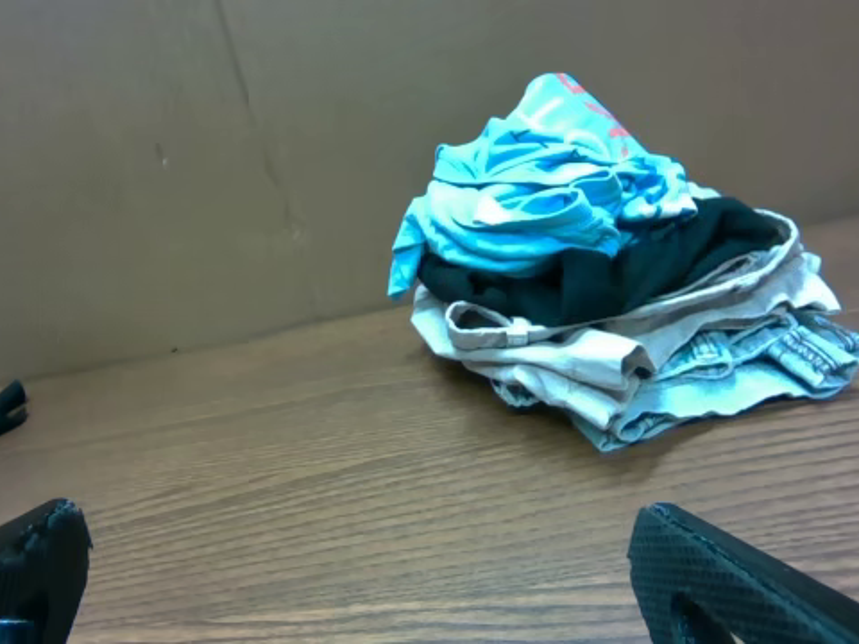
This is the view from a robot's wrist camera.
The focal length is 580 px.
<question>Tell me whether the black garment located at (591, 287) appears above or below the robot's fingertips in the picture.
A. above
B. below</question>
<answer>A. above</answer>
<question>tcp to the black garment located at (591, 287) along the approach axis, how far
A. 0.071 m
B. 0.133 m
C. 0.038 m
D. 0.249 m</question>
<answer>D. 0.249 m</answer>
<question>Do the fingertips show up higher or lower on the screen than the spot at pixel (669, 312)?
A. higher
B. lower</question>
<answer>B. lower</answer>
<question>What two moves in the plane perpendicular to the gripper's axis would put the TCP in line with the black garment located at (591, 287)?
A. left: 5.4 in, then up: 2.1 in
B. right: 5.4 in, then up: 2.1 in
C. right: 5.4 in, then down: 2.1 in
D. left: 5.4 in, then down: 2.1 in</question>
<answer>C. right: 5.4 in, then down: 2.1 in</answer>
